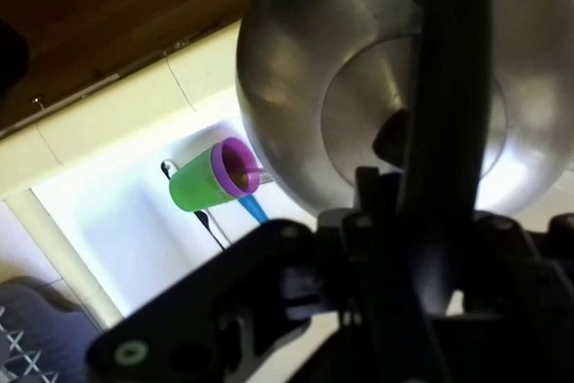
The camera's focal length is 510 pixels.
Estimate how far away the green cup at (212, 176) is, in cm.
62.1
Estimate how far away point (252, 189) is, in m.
0.657
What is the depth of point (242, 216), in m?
0.711
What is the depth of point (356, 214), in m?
0.132
